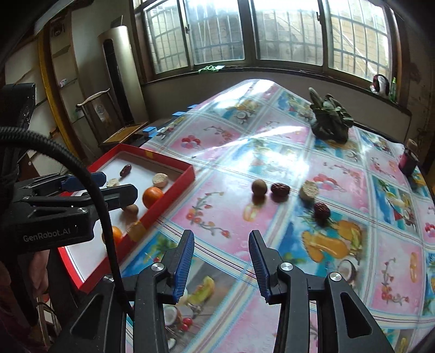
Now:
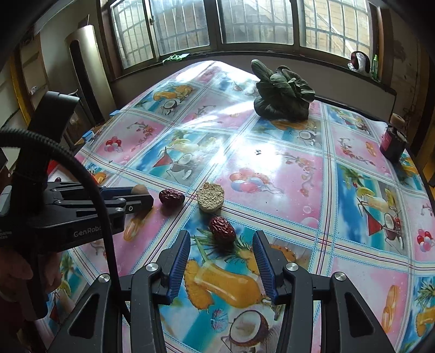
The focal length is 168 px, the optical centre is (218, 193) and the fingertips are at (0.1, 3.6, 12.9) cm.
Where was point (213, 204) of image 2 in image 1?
[313, 195]
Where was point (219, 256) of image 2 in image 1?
[321, 228]
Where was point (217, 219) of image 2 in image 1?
[319, 204]
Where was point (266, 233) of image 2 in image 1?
[343, 214]
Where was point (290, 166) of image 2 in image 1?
[345, 175]
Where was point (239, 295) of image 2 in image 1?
[337, 251]
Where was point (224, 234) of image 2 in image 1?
[327, 213]
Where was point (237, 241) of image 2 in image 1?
[329, 218]
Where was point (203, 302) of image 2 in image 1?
[319, 257]
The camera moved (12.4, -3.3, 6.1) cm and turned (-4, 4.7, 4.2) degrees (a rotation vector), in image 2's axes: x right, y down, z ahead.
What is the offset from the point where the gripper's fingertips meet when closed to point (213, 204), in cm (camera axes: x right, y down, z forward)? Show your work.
In image 1: (313, 195)
Lens distortion: too large to triangulate
Estimated depth ≈ 16.5 cm
Right of the camera ≈ -0.6 cm
Down from the camera ≈ 1.2 cm
Offset = (right, down, depth) − fingertips = (-0.6, 1.2, 16.5) − (0.1, 3.6, 12.9) = (-0.7, -2.4, 3.6) cm
Between the fingers? no
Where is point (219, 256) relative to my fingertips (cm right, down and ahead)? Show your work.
In image 1: (321, 228)
Lens distortion: too large to triangulate
Estimated depth ≈ 14.3 cm
Right of the camera ≈ 0.1 cm
Down from the camera ≈ 5.7 cm
Offset = (right, down, depth) − fingertips = (0.1, 5.7, 14.3) − (0.1, 3.6, 12.9) = (0.0, 2.1, 1.4) cm
Between the fingers? no
